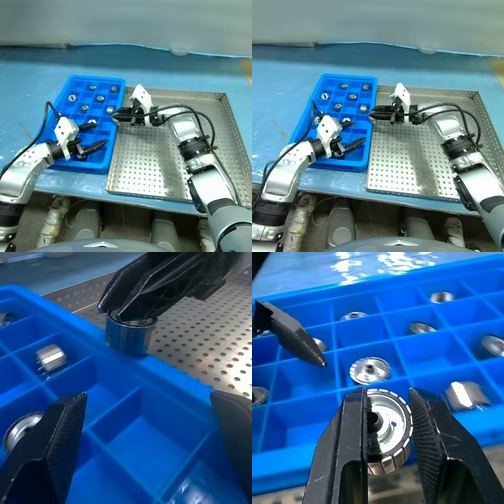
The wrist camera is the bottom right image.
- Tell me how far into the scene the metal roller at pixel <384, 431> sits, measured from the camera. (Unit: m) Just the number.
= 0.094
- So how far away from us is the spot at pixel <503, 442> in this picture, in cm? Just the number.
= 14.7
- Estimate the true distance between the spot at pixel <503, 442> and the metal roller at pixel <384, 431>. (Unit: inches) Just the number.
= 3.8
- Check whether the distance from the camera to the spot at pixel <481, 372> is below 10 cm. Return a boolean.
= false
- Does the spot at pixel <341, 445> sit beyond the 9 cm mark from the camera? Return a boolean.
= false
